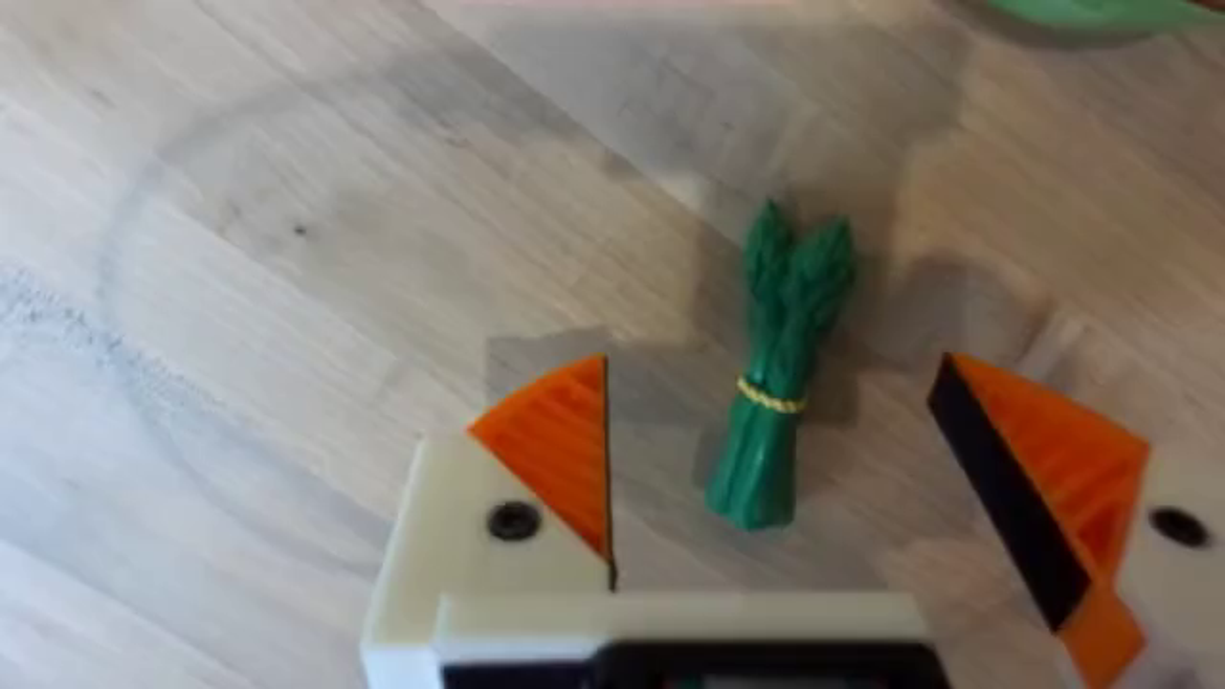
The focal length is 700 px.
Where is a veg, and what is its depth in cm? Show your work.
Location: (776, 374)
Endpoints: (734, 524), (805, 232)
Size in pixels = √((805 − 734)² + (524 − 232)²) = 301 px
Actual size ≈ 9.1 cm
Depth = focal length × actual size / size in pixels = 700 × 9.1 / 301 = 21.2 cm
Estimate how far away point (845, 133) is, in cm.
20.6
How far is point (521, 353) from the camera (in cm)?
22.5
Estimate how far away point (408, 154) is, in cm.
21.0
